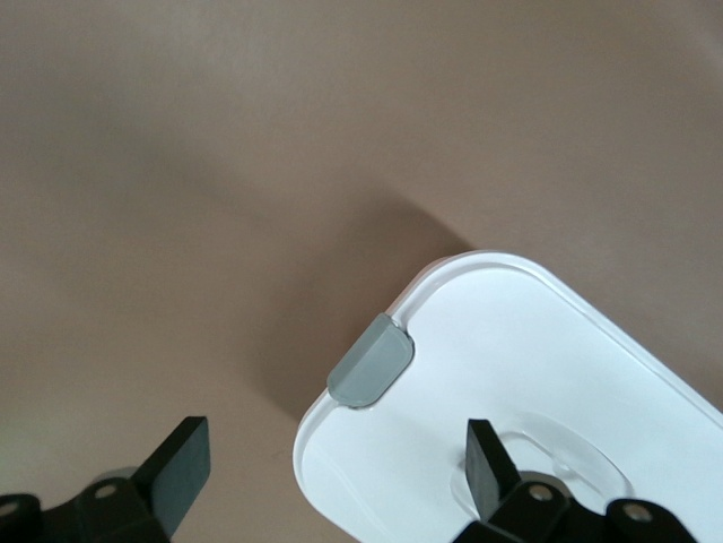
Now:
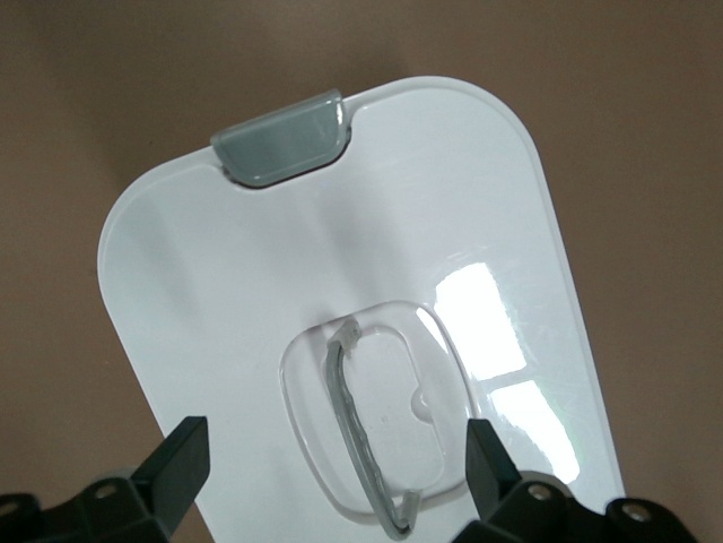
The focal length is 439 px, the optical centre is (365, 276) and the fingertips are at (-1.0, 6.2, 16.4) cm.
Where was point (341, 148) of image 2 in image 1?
[411, 349]
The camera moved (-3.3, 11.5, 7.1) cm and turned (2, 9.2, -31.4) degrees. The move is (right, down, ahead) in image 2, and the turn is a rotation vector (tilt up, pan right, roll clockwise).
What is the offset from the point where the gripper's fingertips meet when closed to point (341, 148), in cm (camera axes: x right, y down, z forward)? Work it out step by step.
Same point in image 1: (411, 349)
Lens distortion: small
Corrected for the turn = (411, 349) rotated by (-2, -9.2, 31.4) degrees = (294, 359)
Shift in y = 359 - 148 = 211 px
Pixels from centre = 359 - 276 = 83 px
Depth = (focal length * move down - pixels from centre * move ahead) / shift = (439 * 11.5 - 83 * 7.1) / 211 = (5048.5 - 589.3) / 211 = 4459.2 / 211 = 21.1 cm
Right of the camera = (x - centre x) * depth / focal length = (341 - 365) * 21.1 / 439 = -1.2 cm
Down from the camera = (y - centre y) * depth / focal length = (148 - 276) * 21.1 / 439 = -6.2 cm
From the fingertips = (right, down, depth) - fingertips = (-1.2, -6.2, 21.1) - (-1.0, 6.2, 16.4) = (-0.2, -12.4, 4.7) cm
Between the fingers? no
